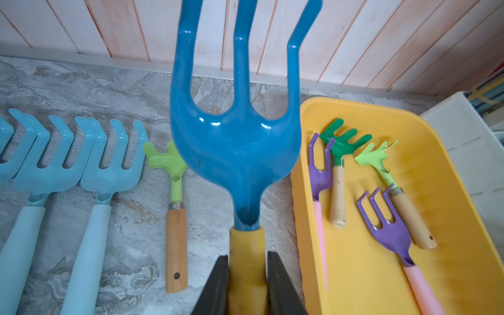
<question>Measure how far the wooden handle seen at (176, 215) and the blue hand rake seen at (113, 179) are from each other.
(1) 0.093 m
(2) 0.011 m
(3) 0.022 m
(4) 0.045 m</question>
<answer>(1) 0.093 m</answer>
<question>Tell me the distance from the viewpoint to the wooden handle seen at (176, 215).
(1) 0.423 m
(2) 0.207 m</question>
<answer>(2) 0.207 m</answer>
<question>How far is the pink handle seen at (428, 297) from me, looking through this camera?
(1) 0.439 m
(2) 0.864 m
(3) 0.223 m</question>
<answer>(3) 0.223 m</answer>
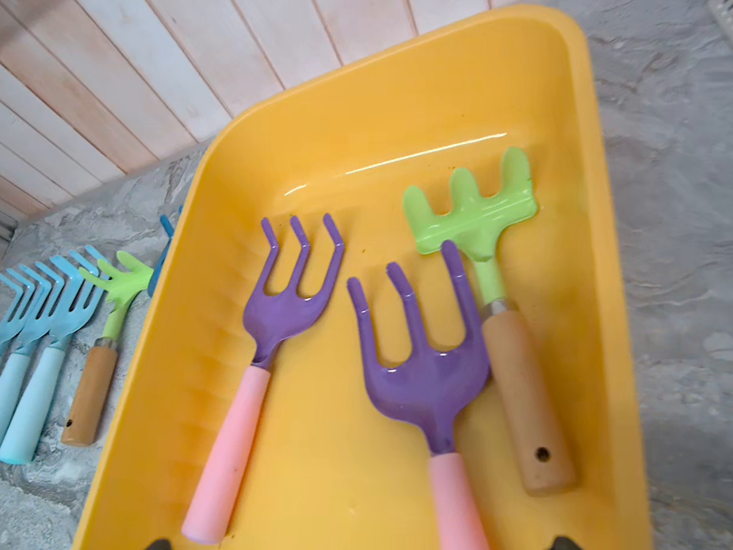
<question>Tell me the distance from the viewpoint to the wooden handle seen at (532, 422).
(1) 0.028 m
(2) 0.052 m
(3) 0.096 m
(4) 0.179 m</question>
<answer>(4) 0.179 m</answer>
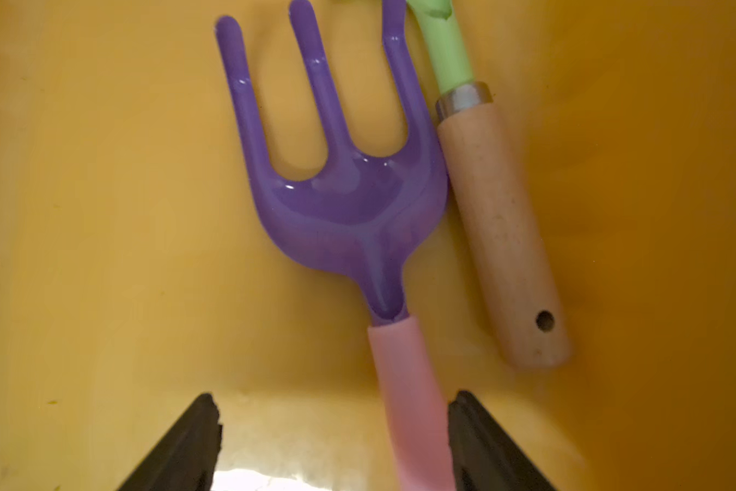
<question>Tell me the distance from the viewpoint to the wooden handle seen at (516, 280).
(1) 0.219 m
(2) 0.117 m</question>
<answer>(2) 0.117 m</answer>
